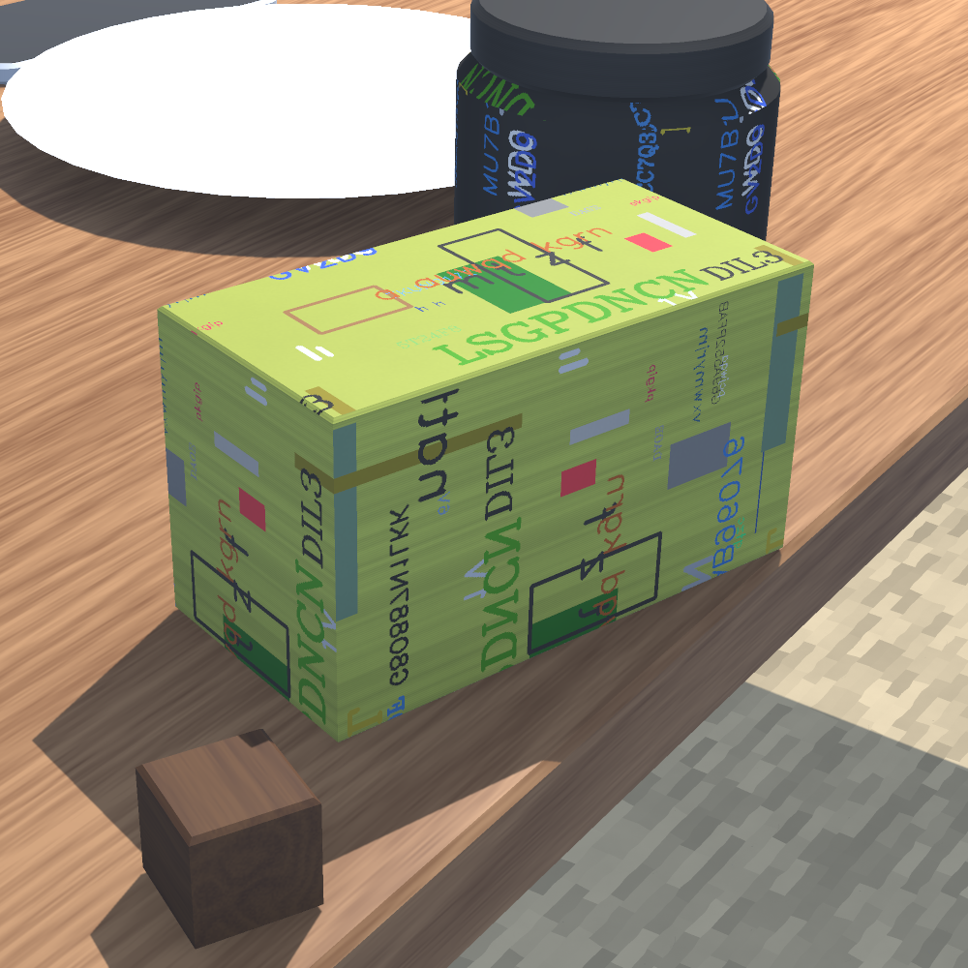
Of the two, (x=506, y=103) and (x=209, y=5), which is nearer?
(x=506, y=103)

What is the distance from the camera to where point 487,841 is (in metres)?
0.39

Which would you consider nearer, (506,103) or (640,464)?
(640,464)

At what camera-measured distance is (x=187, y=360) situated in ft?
1.35

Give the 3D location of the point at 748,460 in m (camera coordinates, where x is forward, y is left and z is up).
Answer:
(0.457, -0.060, 0.005)

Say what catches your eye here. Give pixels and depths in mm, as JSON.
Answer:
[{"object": "box", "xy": [476, 442], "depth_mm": 399}, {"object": "plate", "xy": [254, 101], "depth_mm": 743}]

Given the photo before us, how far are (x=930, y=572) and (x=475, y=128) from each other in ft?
4.99

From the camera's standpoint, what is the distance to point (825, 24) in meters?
0.86

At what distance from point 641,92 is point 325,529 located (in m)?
0.17

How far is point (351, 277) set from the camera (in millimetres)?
430

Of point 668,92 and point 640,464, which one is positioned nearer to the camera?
point 640,464

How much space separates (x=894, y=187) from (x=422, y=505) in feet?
1.15

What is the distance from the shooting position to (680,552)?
0.46 metres

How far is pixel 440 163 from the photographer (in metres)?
0.69

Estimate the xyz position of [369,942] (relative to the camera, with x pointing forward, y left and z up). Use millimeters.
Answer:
(364, 21, -83)

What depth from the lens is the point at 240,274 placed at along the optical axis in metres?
0.61

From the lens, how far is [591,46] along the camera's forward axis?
49.2cm

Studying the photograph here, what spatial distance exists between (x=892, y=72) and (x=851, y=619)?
113.7 centimetres
